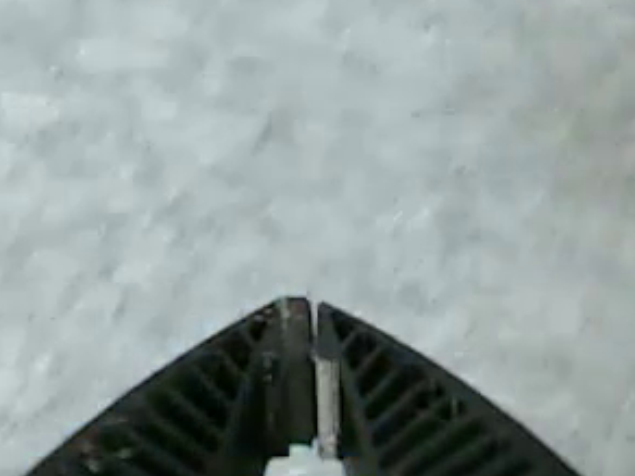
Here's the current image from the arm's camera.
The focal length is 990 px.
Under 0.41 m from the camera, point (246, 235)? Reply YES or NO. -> YES
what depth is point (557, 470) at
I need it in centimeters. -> approximately 9.5 cm
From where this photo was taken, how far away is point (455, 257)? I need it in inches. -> approximately 8.8 in
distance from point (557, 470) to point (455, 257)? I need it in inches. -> approximately 5.1 in
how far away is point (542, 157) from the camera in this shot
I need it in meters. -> approximately 0.220 m
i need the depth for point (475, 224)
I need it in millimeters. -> approximately 222 mm
